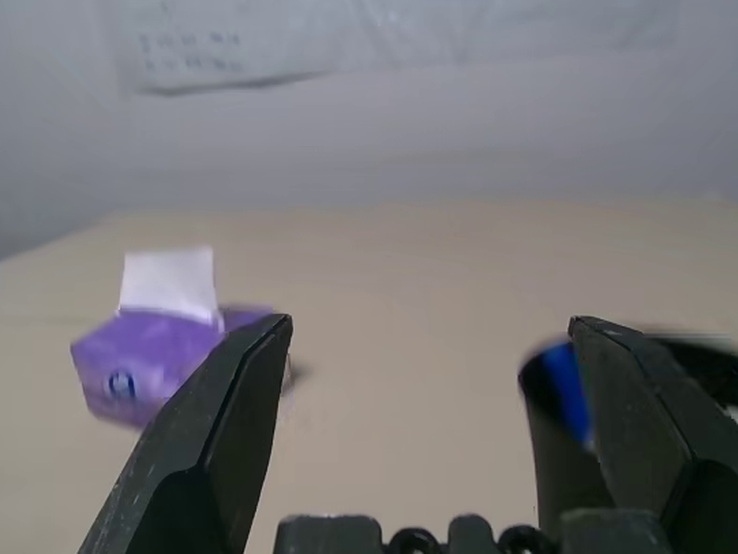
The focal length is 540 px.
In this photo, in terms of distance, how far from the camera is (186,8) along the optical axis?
138.3 cm

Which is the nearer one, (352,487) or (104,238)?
(352,487)

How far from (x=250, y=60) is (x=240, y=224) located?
0.55m

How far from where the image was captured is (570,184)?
54.46 inches

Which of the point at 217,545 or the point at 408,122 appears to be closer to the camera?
the point at 217,545

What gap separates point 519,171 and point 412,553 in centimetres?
141.5

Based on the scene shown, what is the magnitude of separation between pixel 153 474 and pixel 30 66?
1812 millimetres

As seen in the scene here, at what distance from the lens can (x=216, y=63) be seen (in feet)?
4.66

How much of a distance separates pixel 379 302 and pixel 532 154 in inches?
36.87

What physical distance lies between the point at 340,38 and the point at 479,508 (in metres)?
1.29

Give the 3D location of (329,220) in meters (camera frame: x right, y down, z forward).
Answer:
(-0.078, -0.113, 1.073)

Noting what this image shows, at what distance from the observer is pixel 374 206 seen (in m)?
1.17

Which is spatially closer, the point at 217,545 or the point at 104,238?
the point at 217,545

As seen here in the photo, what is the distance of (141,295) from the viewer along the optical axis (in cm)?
41.5

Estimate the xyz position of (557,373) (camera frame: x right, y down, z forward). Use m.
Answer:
(0.070, 0.036, 0.200)

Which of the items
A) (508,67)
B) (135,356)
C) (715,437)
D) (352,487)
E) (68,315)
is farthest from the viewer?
(508,67)

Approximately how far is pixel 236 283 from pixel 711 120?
3.958ft

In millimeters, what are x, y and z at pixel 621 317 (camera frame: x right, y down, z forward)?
(240, 38, 508)

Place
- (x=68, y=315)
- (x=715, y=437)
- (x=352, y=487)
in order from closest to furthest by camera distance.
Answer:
1. (x=715, y=437)
2. (x=352, y=487)
3. (x=68, y=315)

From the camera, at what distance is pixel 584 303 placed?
55.0cm

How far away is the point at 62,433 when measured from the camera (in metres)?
0.39

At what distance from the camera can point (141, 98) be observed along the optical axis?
149.3 cm

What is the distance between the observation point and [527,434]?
0.34m
